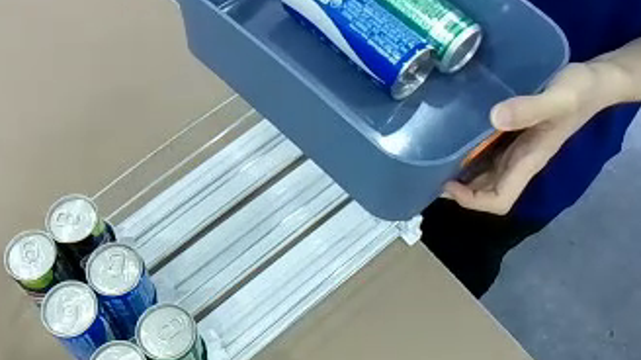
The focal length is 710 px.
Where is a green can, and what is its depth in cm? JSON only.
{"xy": [170, 341], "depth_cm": 58.9}
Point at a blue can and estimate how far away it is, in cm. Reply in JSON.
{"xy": [348, 18], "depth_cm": 53.5}
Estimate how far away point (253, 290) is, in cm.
75.2
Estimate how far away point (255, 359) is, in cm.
72.9
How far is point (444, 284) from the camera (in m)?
0.767
